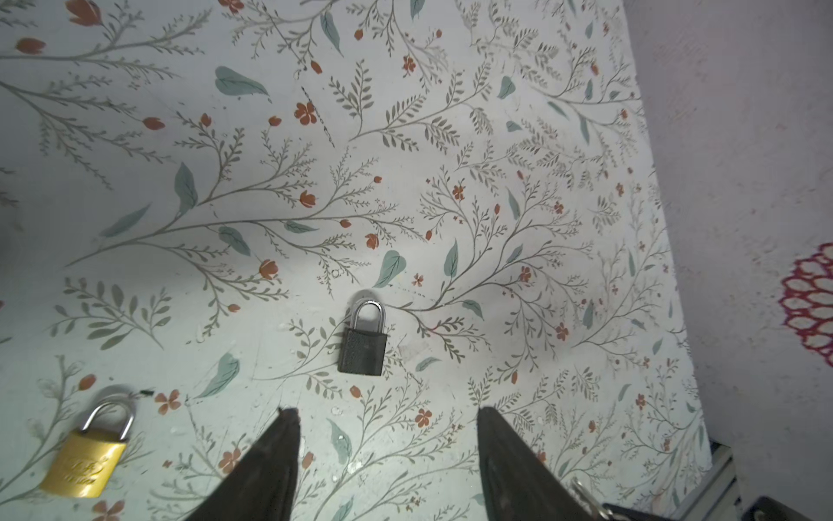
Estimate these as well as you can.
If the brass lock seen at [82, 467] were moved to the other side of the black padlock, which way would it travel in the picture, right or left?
Right.

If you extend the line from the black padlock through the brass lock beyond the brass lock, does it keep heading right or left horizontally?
Left.

